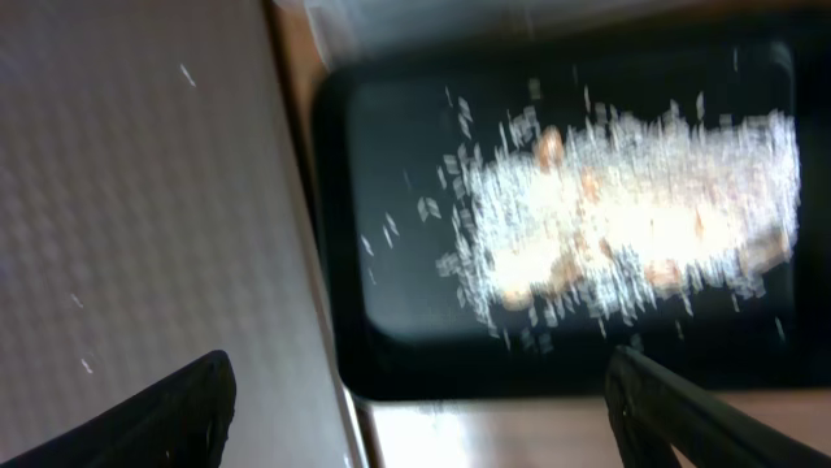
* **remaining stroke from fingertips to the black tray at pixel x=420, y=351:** 13.7 cm
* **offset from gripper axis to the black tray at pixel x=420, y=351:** right: 0.4 cm and down: 10.6 cm
